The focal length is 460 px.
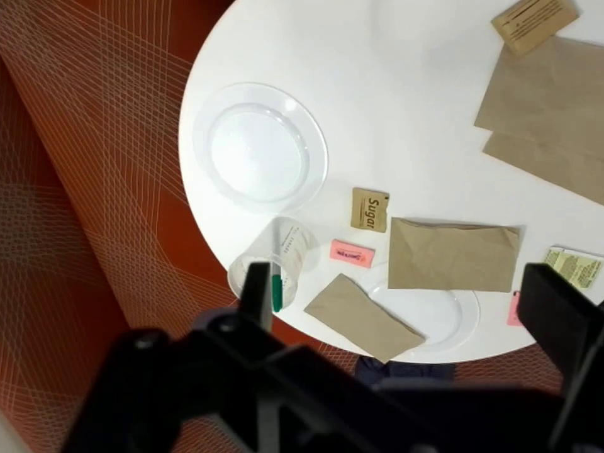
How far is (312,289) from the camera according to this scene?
2.389 ft

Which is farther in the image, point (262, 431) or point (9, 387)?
point (9, 387)

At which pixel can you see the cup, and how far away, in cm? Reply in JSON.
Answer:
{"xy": [293, 246], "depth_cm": 65.5}

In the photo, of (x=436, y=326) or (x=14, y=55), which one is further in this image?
(x=14, y=55)

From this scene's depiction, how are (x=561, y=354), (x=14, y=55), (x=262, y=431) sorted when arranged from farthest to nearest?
(x=14, y=55) > (x=561, y=354) > (x=262, y=431)

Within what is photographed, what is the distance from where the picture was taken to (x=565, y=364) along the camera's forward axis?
0.130 metres

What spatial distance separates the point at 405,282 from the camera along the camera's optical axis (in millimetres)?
667

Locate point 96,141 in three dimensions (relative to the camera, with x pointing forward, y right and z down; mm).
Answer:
(1078, -475, -198)

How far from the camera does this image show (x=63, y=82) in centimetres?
101.7

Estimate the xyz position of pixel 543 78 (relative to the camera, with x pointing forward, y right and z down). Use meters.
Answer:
(0.477, 0.251, -0.154)

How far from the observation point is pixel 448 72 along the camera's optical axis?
19.65 inches

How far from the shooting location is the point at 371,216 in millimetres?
623

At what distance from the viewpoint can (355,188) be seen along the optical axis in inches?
23.88

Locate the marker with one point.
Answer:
(276, 292)

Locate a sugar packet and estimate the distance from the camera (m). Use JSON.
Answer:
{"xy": [370, 209], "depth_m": 0.617}

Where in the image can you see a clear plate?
[259, 155]

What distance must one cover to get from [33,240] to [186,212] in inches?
15.27

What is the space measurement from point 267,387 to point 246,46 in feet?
1.709

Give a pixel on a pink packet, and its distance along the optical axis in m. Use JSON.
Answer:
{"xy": [352, 253], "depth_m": 0.667}

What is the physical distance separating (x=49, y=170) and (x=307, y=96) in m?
0.877

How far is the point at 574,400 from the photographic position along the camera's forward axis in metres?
0.080

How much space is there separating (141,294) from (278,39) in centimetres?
98.8
